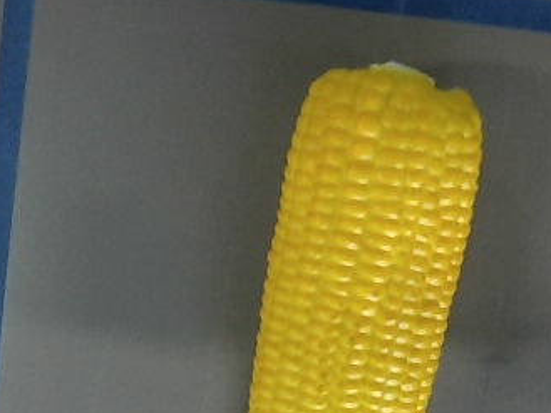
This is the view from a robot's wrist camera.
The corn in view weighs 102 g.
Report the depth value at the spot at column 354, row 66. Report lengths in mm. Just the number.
232

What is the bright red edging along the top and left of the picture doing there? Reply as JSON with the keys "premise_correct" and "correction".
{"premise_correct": false, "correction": "The edging along the top and left is blue, not red."}

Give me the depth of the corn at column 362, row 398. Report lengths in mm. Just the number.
193

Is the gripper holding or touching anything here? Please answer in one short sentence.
No gripper is visible in the photo, so I can't see it holding or touching anything.

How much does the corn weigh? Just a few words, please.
It weighs 102 g.

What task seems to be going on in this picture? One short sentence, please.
No task is clearly under way, as the photo just shows an ear of corn lying on a grey surface.

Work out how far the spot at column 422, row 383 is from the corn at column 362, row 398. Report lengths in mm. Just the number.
19

